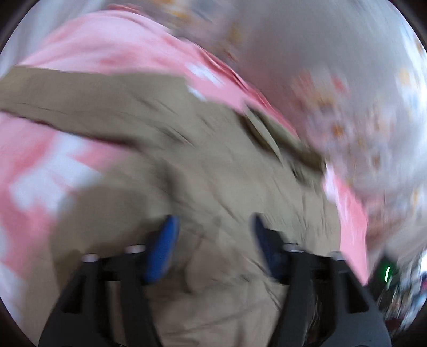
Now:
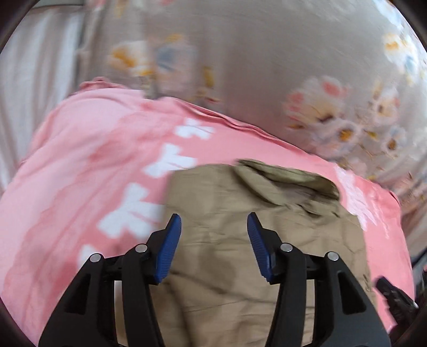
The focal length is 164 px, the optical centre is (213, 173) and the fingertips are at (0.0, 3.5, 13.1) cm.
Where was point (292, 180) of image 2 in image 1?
[288, 141]
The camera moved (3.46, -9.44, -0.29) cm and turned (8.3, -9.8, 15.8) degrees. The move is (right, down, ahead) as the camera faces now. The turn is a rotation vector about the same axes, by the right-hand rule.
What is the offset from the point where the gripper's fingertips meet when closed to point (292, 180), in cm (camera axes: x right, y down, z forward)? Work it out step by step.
In image 1: (288, 141)
Lens distortion: too large to triangulate
Estimated depth ≈ 32.8 cm
Right of the camera ≈ 17.2 cm
Down from the camera ≈ 1.4 cm
From the fingertips = (right, down, depth) - fingertips = (17.2, 1.4, 32.8) - (0.0, 3.5, 13.1) = (17.2, -2.1, 19.7) cm
Would closing now pinch that exact spot? no
